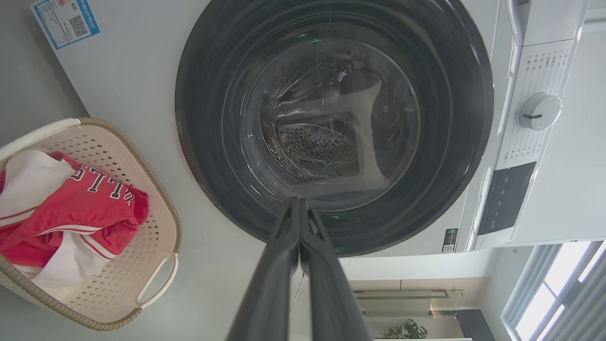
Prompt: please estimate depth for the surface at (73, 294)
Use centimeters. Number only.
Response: 32.9

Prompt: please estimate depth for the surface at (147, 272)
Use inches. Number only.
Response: 14.9

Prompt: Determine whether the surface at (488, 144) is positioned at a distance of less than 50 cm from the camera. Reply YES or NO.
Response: YES.

